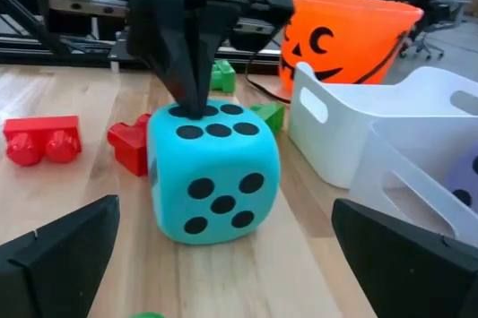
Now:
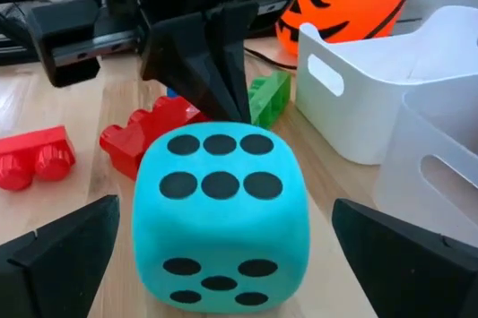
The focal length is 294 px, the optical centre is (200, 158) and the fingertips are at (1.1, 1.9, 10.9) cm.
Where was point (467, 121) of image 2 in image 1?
[432, 158]
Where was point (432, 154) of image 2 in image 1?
[391, 171]
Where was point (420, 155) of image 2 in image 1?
[381, 171]
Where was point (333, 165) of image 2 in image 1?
[312, 184]
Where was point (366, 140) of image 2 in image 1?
[341, 161]
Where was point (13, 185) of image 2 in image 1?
[23, 160]
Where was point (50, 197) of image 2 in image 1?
[55, 176]
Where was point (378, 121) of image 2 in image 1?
[353, 146]
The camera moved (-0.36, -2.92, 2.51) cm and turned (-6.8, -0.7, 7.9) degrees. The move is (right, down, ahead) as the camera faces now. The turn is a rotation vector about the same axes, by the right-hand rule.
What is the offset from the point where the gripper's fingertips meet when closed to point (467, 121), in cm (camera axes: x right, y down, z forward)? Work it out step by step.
In image 1: (432, 158)
Lens distortion: small
With the camera's turn undone = (432, 158) rotated by (6.8, 0.7, -7.9) degrees = (436, 90)
Parallax in x = 436 - 467 = -31 px
Pixels from centre = 436 - 200 = 236 px
Depth = (focal length * move right - pixels from centre * move ahead) / parallax = (294 * (-0.36) - 236 * 2.51) / (-31) = (-105.84 - 592.36) / (-31) = -698.2 / (-31) = 22.5 cm
Right of the camera ~ 20.7 cm
Down from the camera ~ -2.9 cm
From the fingertips = (right, down, depth) - fingertips = (20.7, -2.9, 22.5) - (1.1, 1.9, 10.9) = (19.6, -4.8, 11.6) cm
Is that point where the fingertips would close? no
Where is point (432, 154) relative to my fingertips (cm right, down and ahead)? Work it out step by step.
In image 1: (391, 171)
Lens distortion: small
With the camera's turn undone = (391, 171) rotated by (6.8, 0.7, -7.9) degrees = (395, 109)
Parallax in y = 109 - 154 = -45 px
Pixels from centre = 109 - 158 = -49 px
Depth = (focal length * move down - pixels from centre * move ahead) / parallax = (294 * (-2.92) - (-49) * 2.51) / (-45) = (-858.48 - (-122.99)) / (-45) = -735.49 / (-45) = 16.3 cm
Right of the camera = (x - centre x) * depth / focal length = (432 - 200) * 16.3 / 294 = 12.9 cm
Down from the camera = (y - centre y) * depth / focal length = (154 - 158) * 16.3 / 294 = -0.2 cm
From the fingertips = (right, down, depth) - fingertips = (12.9, -0.2, 16.3) - (1.1, 1.9, 10.9) = (11.8, -2.1, 5.4) cm
Is that point where the fingertips would close? no
